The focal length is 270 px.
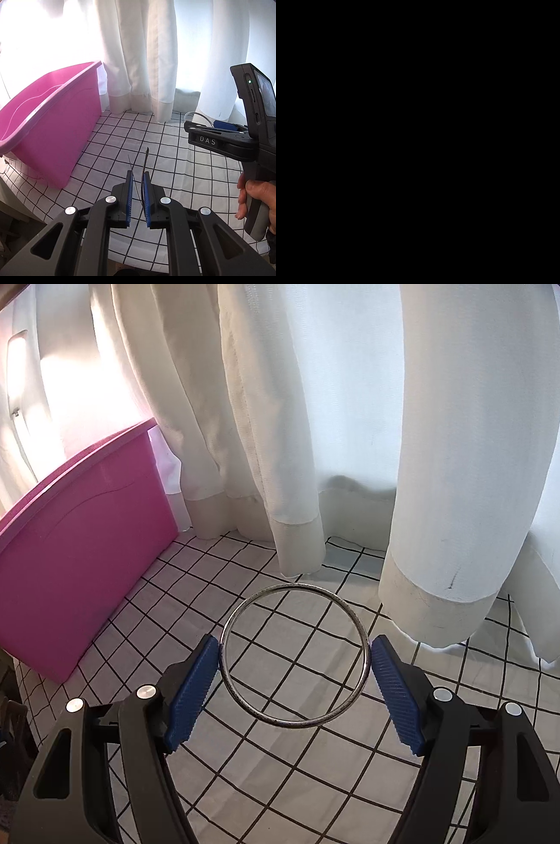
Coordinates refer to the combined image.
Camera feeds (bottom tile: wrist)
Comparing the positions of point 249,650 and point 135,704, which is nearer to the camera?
point 135,704

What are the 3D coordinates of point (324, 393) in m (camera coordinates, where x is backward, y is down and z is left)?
(-0.203, -0.156, -0.038)

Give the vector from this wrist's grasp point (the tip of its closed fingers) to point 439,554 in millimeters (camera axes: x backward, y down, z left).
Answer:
(-11, -50, -87)

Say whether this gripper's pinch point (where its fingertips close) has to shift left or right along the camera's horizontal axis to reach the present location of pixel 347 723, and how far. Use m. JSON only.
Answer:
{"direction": "right", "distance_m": 0.043}

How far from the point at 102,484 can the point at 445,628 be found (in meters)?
0.367

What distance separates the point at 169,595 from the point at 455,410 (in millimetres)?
329

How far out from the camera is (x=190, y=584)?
1.038 ft

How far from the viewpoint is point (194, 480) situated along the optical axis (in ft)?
1.024

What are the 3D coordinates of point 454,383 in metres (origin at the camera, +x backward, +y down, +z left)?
(-0.077, -0.082, -0.075)

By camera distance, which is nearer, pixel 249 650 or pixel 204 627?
pixel 249 650

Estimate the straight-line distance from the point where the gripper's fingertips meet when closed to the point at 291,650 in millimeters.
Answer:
107

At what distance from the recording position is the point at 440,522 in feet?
0.419

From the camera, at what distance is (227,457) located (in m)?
0.269

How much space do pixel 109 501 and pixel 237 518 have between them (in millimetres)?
168

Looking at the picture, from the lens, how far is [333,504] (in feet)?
0.967

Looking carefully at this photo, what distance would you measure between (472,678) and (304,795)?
0.169 m

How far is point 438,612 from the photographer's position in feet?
0.544

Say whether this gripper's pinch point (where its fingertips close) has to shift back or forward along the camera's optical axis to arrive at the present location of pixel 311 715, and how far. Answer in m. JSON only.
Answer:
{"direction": "forward", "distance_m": 0.055}

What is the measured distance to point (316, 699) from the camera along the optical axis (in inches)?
7.54

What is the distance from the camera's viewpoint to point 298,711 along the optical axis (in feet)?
0.612

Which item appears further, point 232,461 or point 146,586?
point 146,586

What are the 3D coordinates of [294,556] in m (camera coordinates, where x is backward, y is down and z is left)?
(-0.274, -0.008, -0.015)

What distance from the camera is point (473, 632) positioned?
0.184 metres

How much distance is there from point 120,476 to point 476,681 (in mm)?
428

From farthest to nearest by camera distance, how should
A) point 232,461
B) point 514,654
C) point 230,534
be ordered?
point 230,534
point 232,461
point 514,654

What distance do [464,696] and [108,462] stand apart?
0.425 m

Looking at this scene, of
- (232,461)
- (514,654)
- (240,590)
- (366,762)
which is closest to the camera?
(366,762)
